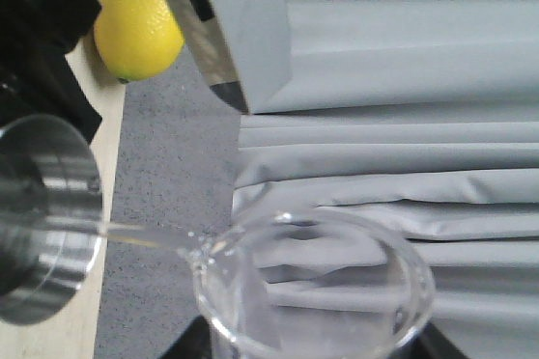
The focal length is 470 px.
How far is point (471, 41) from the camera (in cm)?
69.7
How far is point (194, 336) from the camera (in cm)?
10.1
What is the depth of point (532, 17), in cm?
70.9
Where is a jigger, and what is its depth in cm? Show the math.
Pixel: (50, 178)
Endpoints: (51, 116), (51, 315)
Size in the image = 315 - 116 = 199 px
Actual size: about 4.8 cm
Depth = focal length * actual size / size in the image = 470 * 4.8 / 199 = 11.3 cm
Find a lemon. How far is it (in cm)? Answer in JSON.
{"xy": [138, 36], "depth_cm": 32.7}
